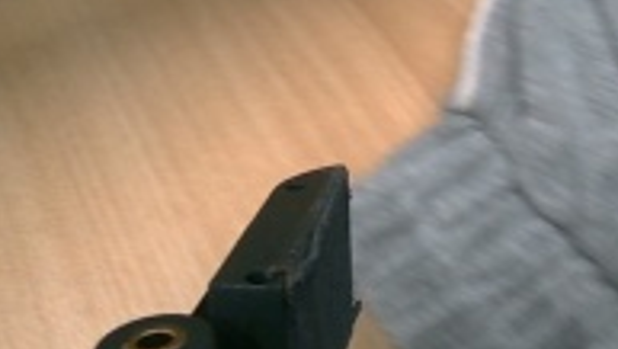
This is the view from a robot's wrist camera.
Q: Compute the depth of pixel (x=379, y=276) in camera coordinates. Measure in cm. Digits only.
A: 14
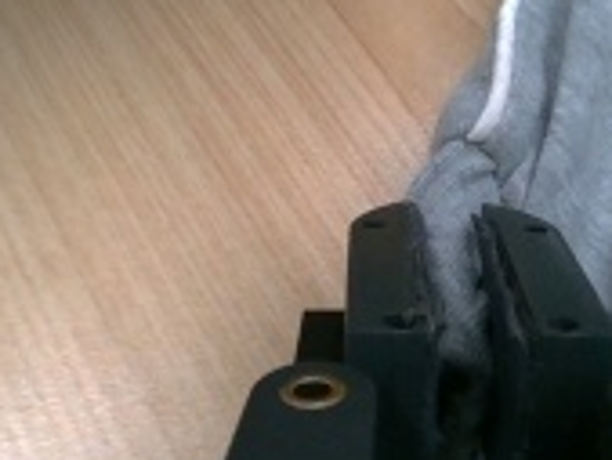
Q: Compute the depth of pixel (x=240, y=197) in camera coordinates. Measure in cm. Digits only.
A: 13
